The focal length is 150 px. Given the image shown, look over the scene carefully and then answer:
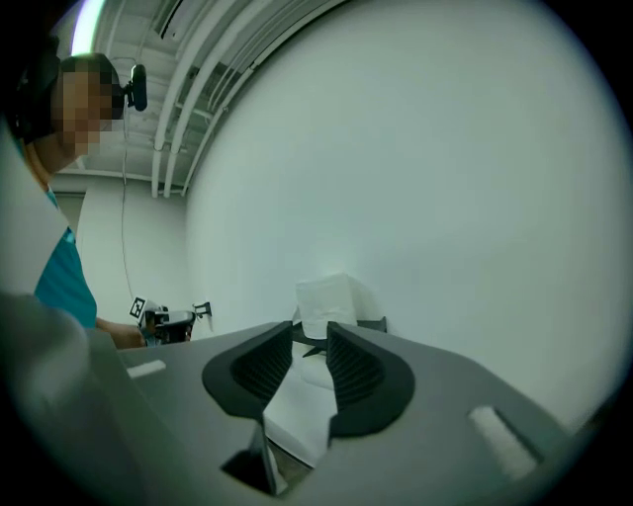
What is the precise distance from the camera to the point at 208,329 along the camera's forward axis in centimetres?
101.0

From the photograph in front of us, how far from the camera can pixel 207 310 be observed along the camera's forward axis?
0.90m

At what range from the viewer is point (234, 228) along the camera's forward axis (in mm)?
609

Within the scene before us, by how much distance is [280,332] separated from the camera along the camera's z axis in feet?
0.29

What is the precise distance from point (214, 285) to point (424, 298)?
39.99 inches

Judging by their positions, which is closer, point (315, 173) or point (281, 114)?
point (315, 173)

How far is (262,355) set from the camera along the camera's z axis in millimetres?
71

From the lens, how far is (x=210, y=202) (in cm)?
88.6

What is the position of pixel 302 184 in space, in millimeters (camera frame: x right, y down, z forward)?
(-34, -172, 371)

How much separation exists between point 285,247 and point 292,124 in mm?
408

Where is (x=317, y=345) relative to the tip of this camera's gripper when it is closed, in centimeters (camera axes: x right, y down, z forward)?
(1.2, 10.8, 11.9)

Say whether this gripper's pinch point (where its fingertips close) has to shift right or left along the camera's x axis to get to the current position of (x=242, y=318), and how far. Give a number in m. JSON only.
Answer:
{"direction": "left", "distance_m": 0.309}

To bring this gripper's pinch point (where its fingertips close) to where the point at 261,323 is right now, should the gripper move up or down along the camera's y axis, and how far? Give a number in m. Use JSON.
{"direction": "down", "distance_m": 0.214}

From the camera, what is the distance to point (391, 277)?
0.808 ft

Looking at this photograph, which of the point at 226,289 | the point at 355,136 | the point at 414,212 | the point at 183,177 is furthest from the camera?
the point at 183,177

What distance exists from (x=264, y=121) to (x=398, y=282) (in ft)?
2.51

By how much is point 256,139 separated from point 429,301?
2.583 ft

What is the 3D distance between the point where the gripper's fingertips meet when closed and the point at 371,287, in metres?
0.20

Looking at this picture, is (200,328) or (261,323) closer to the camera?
(261,323)

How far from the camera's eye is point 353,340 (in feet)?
0.25

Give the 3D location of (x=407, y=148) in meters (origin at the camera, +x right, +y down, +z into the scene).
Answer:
(0.172, -0.188, 0.219)

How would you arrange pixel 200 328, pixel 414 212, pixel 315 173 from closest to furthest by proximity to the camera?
1. pixel 414 212
2. pixel 315 173
3. pixel 200 328

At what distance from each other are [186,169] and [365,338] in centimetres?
263.2

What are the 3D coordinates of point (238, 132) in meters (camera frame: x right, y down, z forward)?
(-0.437, -0.669, 0.668)

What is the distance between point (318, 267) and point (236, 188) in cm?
56.4

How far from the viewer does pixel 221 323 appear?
0.78m

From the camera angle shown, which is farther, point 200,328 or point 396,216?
point 200,328
